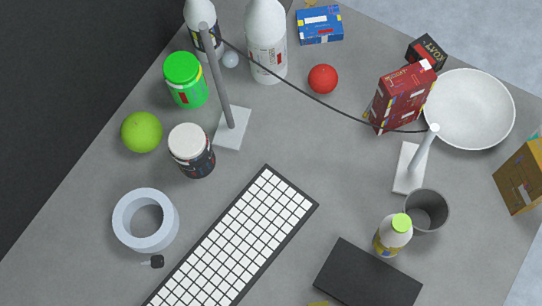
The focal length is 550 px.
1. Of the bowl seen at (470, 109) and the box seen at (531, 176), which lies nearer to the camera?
the box
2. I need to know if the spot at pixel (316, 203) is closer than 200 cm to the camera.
yes
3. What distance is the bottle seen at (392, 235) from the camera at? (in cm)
87.3 cm
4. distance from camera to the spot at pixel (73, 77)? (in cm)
94.5 cm
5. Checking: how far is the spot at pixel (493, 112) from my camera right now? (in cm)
107.3 cm
